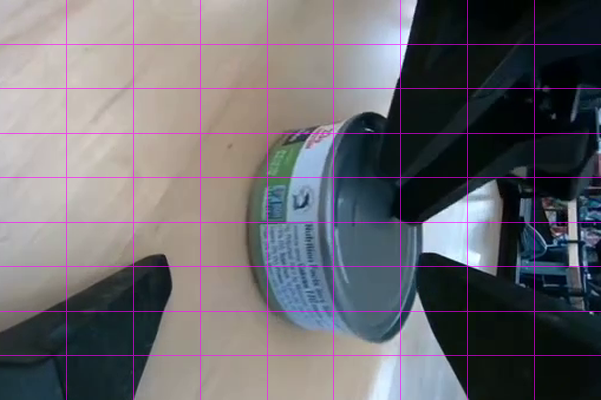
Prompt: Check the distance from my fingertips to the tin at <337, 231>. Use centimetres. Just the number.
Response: 2

